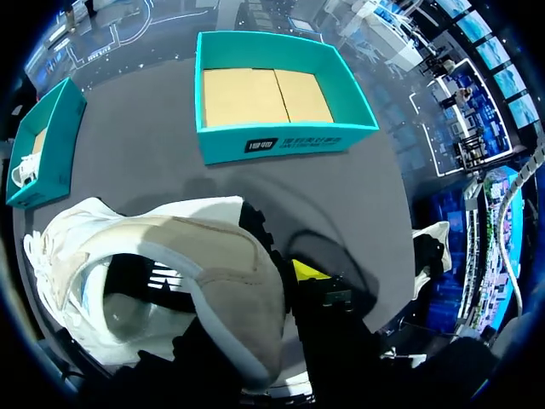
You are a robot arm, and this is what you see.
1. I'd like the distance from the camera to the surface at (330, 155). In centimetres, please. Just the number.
45.3
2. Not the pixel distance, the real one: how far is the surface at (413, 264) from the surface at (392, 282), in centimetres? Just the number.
15.1
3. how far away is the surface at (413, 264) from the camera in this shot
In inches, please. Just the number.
19.9
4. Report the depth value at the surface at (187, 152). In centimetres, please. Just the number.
34.7
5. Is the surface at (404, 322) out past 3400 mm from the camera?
no
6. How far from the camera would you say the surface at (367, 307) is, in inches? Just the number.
16.3
